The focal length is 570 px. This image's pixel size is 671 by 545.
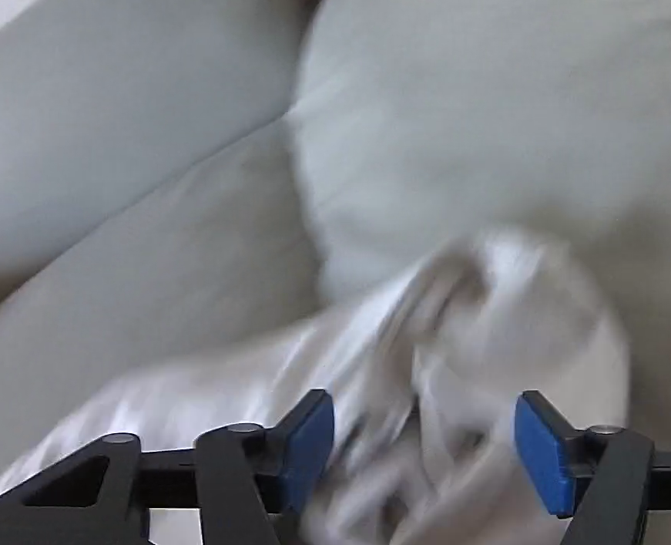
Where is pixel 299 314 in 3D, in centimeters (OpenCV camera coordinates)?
(-2.2, 2.6, 35.2)

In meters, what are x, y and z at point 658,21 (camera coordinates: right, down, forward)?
(0.160, -0.131, 0.239)

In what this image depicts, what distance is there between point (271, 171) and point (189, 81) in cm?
13.0

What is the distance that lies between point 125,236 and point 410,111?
0.320 meters

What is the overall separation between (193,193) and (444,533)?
0.407m

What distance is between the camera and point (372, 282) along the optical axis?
11.59 inches

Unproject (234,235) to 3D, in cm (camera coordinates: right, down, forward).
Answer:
(-7.7, -2.8, 43.4)

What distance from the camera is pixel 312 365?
28.6 centimetres

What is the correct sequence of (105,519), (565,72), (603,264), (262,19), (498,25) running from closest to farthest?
(105,519)
(603,264)
(565,72)
(498,25)
(262,19)

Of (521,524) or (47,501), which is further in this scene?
(521,524)

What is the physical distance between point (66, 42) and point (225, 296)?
1.064ft

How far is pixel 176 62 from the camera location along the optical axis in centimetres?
49.1

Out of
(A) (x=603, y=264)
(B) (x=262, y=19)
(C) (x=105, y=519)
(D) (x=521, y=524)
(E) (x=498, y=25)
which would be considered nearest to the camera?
(C) (x=105, y=519)

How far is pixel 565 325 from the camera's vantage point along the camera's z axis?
0.189 metres

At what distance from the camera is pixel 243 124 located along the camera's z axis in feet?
1.697

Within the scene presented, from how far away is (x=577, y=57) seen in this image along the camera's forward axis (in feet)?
0.834

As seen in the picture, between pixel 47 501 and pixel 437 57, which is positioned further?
pixel 437 57

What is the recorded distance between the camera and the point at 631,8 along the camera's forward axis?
0.829 feet

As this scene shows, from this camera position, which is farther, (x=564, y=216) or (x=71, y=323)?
(x=71, y=323)

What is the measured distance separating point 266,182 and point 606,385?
13.39 inches

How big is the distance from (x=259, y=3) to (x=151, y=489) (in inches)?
18.36

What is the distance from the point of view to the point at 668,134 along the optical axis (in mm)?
204

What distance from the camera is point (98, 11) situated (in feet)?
1.561
